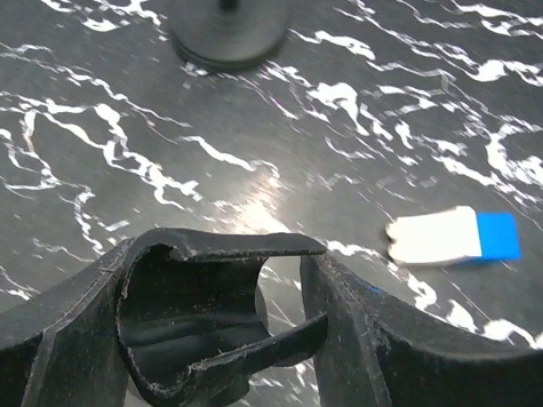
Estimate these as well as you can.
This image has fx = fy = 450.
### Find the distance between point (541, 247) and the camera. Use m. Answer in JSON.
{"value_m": 0.369}

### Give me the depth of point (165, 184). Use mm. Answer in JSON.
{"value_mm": 351}

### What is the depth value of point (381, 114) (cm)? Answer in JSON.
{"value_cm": 38.7}

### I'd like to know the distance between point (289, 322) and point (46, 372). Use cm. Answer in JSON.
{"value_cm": 27.7}

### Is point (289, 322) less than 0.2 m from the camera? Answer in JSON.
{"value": false}

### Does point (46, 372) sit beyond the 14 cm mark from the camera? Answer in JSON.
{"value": false}

